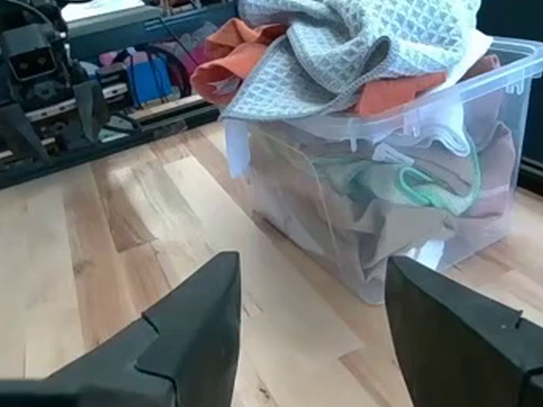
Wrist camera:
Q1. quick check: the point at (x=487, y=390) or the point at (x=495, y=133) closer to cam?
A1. the point at (x=487, y=390)

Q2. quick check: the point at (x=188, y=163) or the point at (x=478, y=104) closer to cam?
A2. the point at (x=478, y=104)

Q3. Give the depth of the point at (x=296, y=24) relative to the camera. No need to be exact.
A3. roughly 13 in

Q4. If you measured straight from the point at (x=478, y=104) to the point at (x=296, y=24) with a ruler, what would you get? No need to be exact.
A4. roughly 5 in

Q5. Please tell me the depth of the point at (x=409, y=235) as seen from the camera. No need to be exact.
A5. roughly 14 in

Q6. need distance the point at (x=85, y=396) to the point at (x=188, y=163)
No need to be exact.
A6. roughly 25 in

